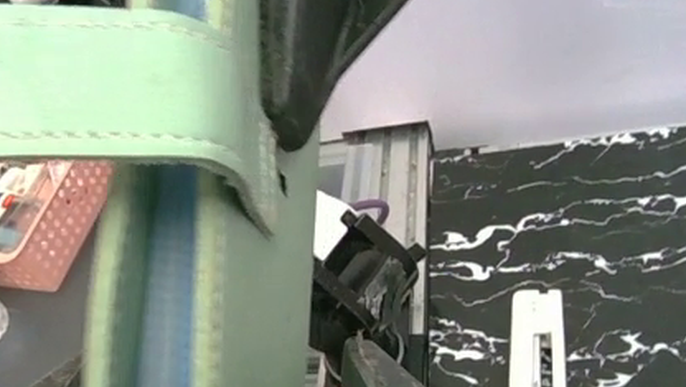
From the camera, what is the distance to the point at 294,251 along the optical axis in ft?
0.46

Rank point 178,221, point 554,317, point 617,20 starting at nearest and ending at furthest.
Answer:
point 178,221 < point 554,317 < point 617,20

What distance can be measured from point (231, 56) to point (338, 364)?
47.1 centimetres

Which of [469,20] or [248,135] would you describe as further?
[469,20]

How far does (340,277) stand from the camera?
505 mm

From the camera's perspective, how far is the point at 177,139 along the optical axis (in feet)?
0.30

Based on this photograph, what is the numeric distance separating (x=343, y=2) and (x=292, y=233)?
5.8 cm

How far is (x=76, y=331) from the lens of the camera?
711 mm

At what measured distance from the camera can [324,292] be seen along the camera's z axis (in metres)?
0.48

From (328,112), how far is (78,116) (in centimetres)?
73.2

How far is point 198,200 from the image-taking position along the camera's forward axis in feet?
0.35

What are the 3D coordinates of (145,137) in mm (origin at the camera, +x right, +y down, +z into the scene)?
(-25, -7, 90)

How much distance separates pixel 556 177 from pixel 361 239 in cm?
27.4

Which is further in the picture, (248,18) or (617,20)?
(617,20)

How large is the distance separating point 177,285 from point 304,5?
61mm

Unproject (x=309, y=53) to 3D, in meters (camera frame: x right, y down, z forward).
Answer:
(-0.007, -0.026, 0.137)

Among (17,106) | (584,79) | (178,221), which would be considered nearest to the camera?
(17,106)

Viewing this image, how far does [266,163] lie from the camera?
0.12 m

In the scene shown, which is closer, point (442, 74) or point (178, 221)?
point (178, 221)

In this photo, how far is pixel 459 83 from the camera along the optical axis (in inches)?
30.37

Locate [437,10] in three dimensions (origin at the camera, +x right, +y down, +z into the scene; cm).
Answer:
(8.7, -17.2, 71.6)

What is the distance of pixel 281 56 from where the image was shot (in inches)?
5.21

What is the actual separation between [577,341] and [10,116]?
549mm
